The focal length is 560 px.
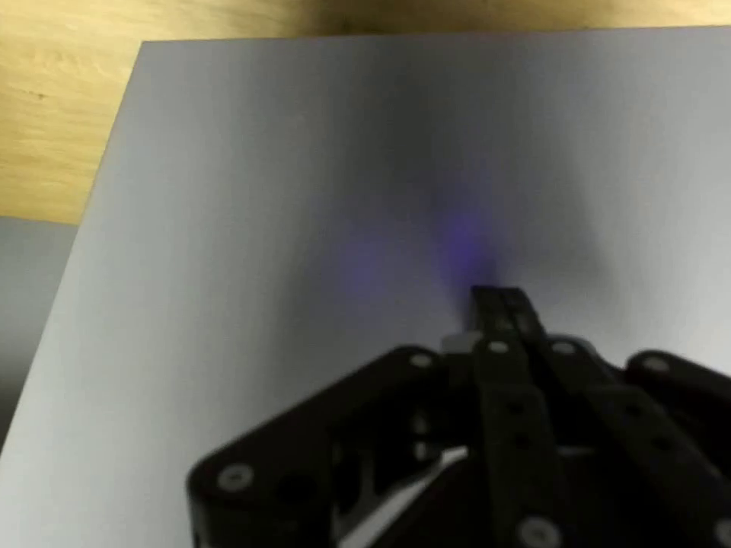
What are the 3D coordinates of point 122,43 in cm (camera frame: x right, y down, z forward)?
(-28.0, -26.7, 65.9)

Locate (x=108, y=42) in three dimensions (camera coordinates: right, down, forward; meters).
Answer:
(-0.295, -0.267, 0.656)

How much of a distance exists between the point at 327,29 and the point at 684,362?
62.3 cm

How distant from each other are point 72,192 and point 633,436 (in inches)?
36.56

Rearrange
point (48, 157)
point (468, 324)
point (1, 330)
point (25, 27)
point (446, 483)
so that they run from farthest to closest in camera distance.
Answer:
point (1, 330)
point (48, 157)
point (25, 27)
point (468, 324)
point (446, 483)

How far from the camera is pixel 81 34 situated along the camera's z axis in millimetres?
648

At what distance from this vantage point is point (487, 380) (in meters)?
0.110

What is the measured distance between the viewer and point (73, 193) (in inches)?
34.08

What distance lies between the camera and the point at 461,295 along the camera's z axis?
179 millimetres

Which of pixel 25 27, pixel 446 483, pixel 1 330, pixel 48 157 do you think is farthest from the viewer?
pixel 1 330

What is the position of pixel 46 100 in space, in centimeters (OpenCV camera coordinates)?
(-40.2, -21.9, 72.3)

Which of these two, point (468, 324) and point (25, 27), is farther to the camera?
point (25, 27)

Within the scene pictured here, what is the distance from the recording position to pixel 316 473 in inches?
3.58

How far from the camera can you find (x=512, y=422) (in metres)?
0.094

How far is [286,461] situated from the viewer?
0.092 m

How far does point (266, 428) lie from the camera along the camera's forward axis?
10.0 cm

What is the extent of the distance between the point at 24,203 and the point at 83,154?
0.516 ft

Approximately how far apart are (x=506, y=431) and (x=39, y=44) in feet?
2.461

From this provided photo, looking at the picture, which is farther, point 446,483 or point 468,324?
point 468,324

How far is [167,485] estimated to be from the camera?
0.164m

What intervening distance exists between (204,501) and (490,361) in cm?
6.4
